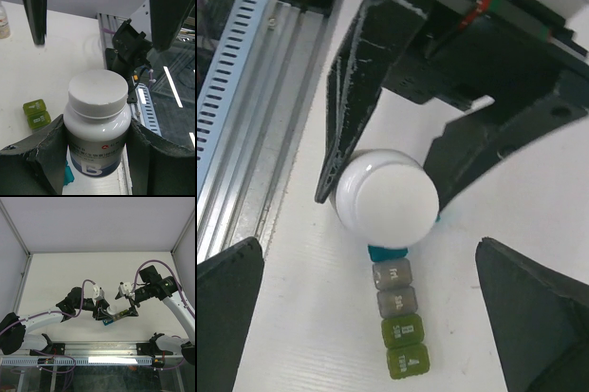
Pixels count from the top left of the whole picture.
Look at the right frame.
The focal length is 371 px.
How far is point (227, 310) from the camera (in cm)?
11.4
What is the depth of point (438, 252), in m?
0.410
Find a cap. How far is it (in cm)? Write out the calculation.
Location: (386, 197)
Opposite edges: (344, 170), (431, 228)
Apparent span = sqrt((431 - 344)^2 + (228 - 170)^2) = 105 px
Actual span: about 5.0 cm
Depth = focal length * actual span / apparent span = 371 * 5.0 / 105 = 17.7 cm
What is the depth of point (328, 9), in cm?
45.3
